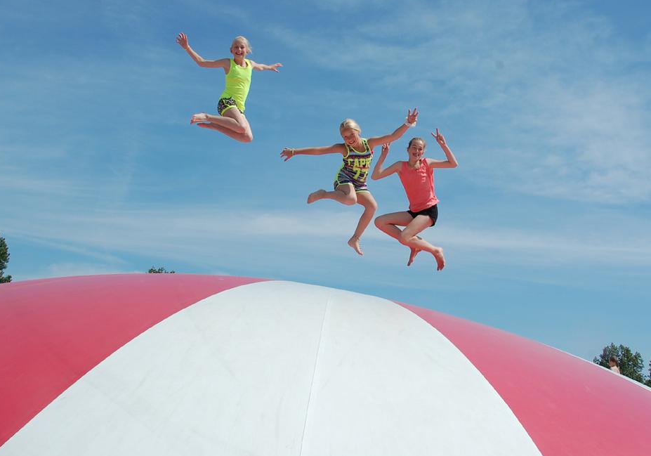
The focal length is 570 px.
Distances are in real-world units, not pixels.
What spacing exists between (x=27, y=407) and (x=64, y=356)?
488 mm

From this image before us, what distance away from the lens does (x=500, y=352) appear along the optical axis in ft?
16.1

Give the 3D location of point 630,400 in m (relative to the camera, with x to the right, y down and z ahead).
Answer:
(2.57, 1.44, 4.75)

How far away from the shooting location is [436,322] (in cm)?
525

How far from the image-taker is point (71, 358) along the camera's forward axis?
3.76m

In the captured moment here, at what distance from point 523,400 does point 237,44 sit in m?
5.12

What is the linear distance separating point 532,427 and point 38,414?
3.02 m

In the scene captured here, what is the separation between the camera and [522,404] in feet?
12.9

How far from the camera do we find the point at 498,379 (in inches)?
164

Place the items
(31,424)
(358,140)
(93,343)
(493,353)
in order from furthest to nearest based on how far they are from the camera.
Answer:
(358,140), (493,353), (93,343), (31,424)

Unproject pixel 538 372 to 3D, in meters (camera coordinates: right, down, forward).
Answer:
(1.76, 1.18, 4.66)

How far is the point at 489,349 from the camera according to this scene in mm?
4868

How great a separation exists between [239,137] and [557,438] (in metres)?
4.80

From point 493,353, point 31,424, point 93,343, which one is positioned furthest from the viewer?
point 493,353

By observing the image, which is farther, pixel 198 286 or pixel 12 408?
pixel 198 286

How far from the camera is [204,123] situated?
6628 millimetres

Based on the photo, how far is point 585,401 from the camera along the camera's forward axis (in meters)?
4.31

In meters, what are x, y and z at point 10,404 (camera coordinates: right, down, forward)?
(-1.85, 1.03, 3.36)

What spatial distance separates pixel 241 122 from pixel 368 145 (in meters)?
1.54

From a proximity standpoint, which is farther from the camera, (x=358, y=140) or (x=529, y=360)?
(x=358, y=140)

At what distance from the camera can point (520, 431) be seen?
361cm

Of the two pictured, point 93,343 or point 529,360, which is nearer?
point 93,343

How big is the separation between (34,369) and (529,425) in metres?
3.21
